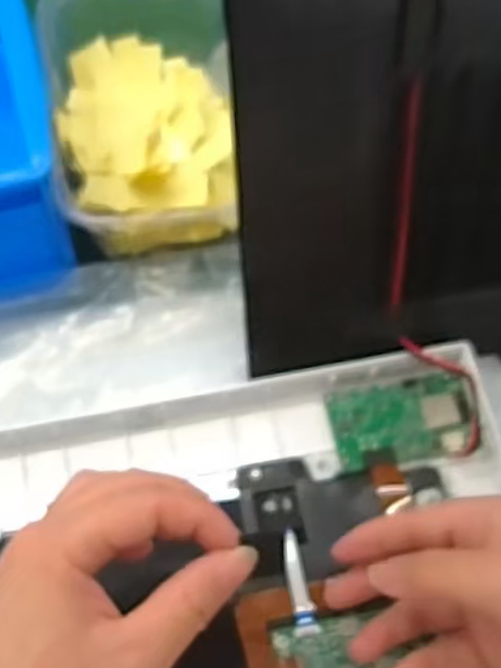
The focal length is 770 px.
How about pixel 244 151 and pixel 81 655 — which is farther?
pixel 244 151

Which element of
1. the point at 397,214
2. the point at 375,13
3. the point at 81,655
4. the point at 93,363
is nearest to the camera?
the point at 81,655

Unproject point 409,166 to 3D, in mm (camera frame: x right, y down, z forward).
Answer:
(60, -61, 312)

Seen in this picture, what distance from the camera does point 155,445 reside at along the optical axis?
13.77 inches

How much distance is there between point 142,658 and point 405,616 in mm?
121

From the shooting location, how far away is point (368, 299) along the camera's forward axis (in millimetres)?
338

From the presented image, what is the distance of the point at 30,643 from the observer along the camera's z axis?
0.643 feet

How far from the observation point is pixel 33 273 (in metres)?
0.38

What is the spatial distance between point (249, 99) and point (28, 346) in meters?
0.16

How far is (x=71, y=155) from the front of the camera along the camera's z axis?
0.41m

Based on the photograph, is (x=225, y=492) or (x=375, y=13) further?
(x=225, y=492)

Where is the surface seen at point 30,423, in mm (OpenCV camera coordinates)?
(-101, 41, 353)

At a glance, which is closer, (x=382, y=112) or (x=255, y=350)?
(x=382, y=112)

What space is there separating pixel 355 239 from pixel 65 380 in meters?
0.15

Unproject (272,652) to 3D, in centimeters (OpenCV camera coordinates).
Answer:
(0.9, 12.8, 29.6)

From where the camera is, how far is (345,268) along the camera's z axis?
0.33 m

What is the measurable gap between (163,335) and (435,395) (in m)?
0.13

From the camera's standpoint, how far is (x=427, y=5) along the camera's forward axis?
28.0 centimetres

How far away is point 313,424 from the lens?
35.5 centimetres

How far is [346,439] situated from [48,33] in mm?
261

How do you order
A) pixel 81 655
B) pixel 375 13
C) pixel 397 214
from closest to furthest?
pixel 81 655 < pixel 375 13 < pixel 397 214

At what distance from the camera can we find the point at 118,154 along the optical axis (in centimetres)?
41.1

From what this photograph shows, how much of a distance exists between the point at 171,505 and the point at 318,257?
13.6 centimetres
